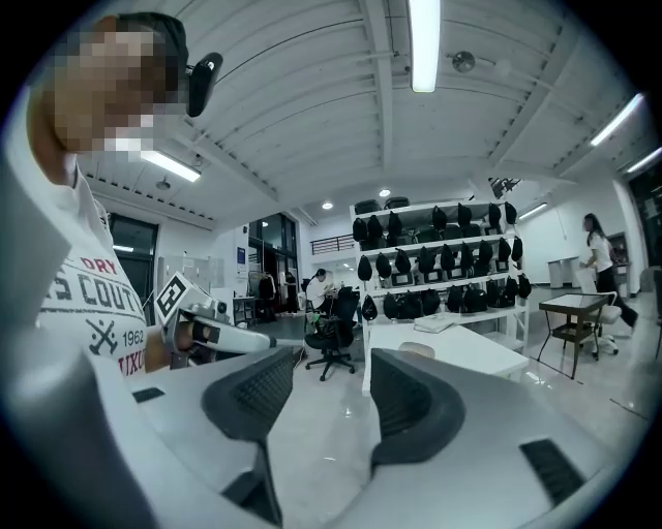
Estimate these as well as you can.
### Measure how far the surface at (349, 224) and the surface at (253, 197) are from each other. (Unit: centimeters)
It comes to 322.8 centimeters.

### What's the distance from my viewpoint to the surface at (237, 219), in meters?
About 2.770 meters from the camera.

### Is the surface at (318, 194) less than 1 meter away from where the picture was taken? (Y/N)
N

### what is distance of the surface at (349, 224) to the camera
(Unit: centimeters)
497.6 centimeters, roughly.

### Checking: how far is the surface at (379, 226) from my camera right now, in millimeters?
1506 millimeters or so.

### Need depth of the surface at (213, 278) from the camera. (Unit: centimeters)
253.4 centimeters or so.

